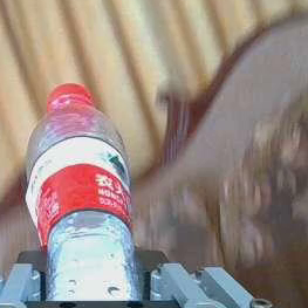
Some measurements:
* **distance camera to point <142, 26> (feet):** 7.1
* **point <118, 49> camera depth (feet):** 7.1
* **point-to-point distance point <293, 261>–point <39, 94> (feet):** 4.2
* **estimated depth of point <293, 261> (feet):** 4.7
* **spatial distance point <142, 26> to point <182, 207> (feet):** 3.3
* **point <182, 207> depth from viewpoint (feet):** 5.0
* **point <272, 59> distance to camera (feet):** 5.7
